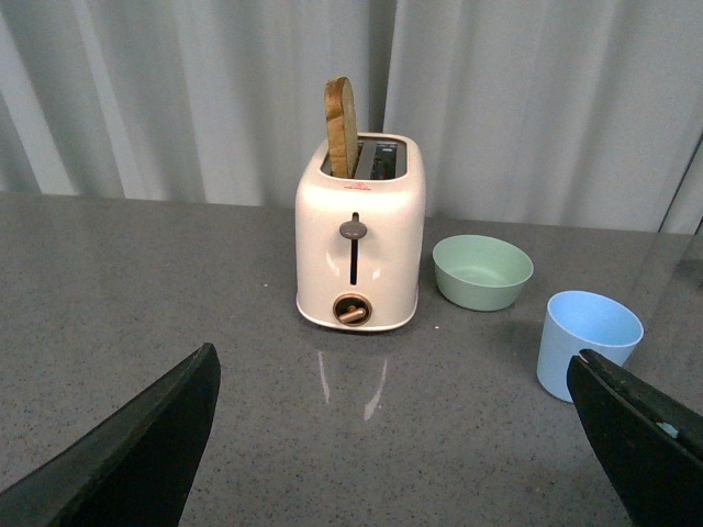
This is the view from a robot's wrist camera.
> Is the toaster @ (359,224) more than 20 centimeters in width? Write 1 for yes and 0 for no.
0
> Someone wants to drag the green bowl @ (484,271) to the toaster @ (359,224). Do they drag it right or left in the picture?
Left
> Destination is the toaster @ (359,224). Moving the green bowl @ (484,271) there: closer to the camera or farther from the camera?
Closer
